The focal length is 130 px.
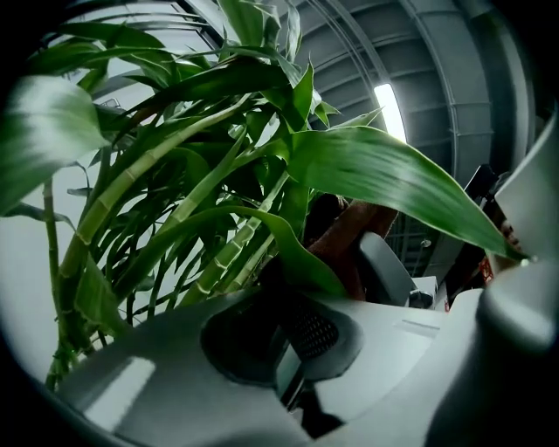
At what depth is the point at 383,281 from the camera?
0.072 metres

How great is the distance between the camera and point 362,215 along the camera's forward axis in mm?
93

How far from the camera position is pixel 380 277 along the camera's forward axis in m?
0.073

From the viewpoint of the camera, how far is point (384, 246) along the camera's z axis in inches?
3.26

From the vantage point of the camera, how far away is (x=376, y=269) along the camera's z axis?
0.075m

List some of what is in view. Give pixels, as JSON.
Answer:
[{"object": "leaf", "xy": [301, 261]}]

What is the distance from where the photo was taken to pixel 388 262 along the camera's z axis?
3.03 inches

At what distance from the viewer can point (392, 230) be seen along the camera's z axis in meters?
2.024

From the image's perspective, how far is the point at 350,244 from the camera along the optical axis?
0.088m
